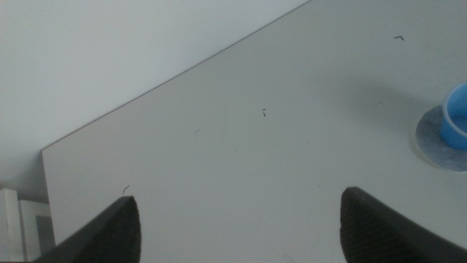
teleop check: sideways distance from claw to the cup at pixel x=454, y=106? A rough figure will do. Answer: 0.26 m right.
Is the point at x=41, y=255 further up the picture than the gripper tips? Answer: No.
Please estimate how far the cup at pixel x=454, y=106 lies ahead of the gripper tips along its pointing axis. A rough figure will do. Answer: About 0.27 m.
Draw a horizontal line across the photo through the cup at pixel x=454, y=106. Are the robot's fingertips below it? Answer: Yes.
